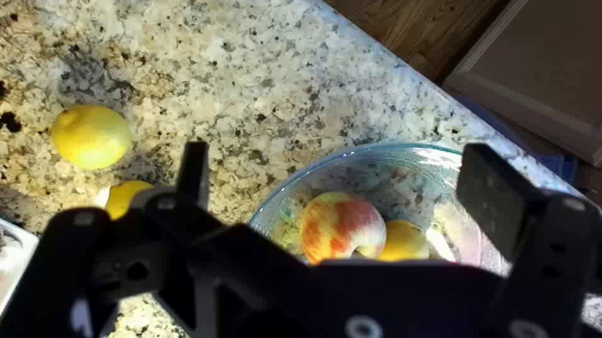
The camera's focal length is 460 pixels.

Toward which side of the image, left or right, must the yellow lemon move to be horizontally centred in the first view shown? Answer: right
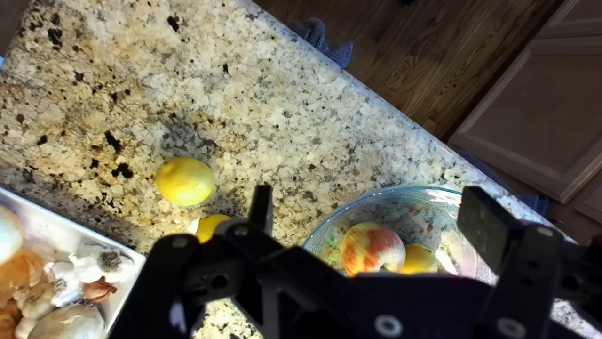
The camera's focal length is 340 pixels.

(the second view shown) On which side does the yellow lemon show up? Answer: left
